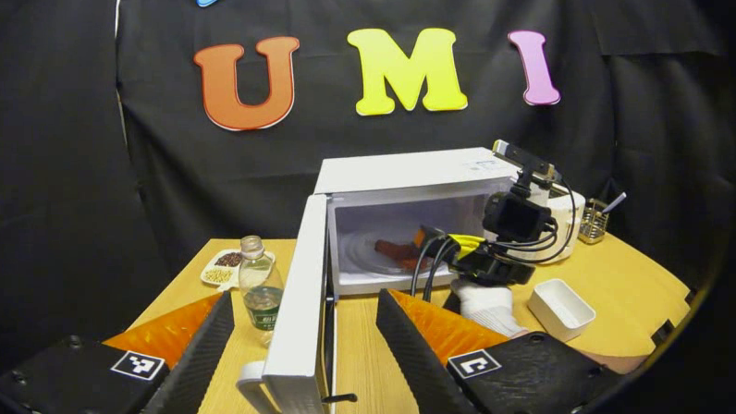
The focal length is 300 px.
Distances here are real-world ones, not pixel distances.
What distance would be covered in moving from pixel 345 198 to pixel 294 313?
0.878 feet

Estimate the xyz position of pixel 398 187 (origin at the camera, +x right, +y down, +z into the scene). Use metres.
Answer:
(0.046, -0.032, 0.429)

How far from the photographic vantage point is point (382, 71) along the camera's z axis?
76.3cm

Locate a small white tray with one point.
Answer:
(559,308)

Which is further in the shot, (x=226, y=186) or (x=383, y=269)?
(x=226, y=186)

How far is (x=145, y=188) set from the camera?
0.702 m

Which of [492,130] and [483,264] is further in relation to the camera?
[492,130]

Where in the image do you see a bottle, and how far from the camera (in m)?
[256, 287], 0.346 m

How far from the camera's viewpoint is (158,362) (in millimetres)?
64

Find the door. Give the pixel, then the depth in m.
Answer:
(300, 329), 0.167 m

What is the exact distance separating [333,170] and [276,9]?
59.2 cm

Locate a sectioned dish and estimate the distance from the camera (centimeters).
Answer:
(222, 268), 57.8 centimeters

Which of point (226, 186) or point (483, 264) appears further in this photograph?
point (226, 186)

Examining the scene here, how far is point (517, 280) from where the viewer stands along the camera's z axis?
31.0 centimetres

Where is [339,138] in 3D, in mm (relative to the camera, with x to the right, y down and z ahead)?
(-76, -217, 798)

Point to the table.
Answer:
(633, 283)

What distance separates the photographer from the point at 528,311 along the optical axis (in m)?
0.443

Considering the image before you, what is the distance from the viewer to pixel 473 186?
1.473ft

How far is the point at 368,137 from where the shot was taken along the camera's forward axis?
2.667ft

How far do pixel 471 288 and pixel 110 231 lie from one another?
86.6 centimetres

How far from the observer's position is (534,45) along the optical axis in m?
0.750

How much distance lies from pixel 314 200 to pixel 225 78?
566mm
